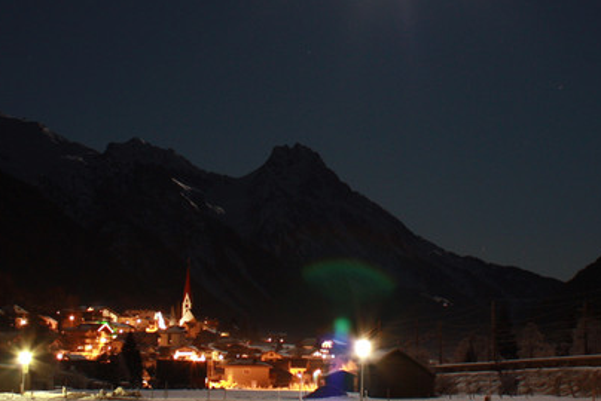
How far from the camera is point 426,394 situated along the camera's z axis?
7438cm

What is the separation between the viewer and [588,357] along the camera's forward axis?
257ft

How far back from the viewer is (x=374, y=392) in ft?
246

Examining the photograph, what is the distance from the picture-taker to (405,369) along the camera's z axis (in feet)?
241

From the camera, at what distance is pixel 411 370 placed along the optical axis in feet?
242

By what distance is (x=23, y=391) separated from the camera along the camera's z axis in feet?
260

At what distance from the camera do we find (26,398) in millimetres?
65381
